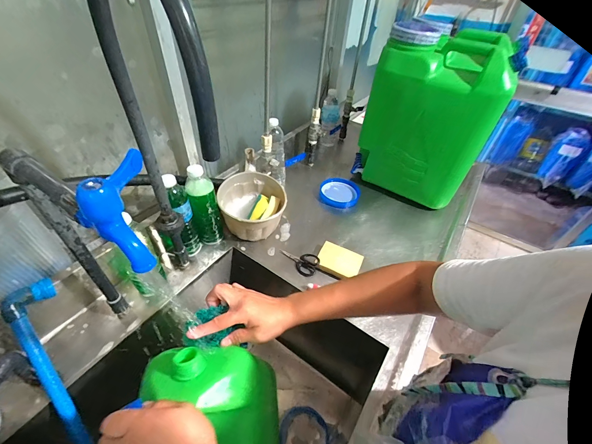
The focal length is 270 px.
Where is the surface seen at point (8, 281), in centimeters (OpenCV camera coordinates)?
(-46.1, 9.6, 43.8)

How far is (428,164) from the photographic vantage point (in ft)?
2.516

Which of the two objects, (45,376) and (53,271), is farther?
(53,271)

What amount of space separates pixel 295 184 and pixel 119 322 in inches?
23.18

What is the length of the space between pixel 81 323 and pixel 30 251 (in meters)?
0.175

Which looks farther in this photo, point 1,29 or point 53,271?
point 53,271

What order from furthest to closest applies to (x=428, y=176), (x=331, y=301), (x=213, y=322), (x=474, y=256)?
(x=474, y=256)
(x=428, y=176)
(x=331, y=301)
(x=213, y=322)

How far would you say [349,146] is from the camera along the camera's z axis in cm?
107.5

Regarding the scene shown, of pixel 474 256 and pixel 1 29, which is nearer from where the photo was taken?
pixel 1 29

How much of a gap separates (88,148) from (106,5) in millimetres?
347

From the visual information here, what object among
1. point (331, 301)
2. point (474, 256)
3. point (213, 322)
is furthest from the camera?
point (474, 256)

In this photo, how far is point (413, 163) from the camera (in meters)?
0.773

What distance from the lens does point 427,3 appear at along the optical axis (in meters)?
1.260

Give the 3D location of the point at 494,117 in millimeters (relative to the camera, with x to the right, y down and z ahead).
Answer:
(484, -255, 667)

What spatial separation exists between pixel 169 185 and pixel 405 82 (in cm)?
58.1

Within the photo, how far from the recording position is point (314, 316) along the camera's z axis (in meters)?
0.420

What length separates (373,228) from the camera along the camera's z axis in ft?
2.545

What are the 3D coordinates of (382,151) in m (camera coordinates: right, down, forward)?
(0.254, -0.208, 0.802)

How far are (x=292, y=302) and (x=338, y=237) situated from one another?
334 millimetres

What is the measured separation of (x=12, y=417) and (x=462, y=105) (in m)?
1.066

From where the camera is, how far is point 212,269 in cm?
65.4

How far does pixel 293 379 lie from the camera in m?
0.803

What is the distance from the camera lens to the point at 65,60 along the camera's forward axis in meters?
0.472
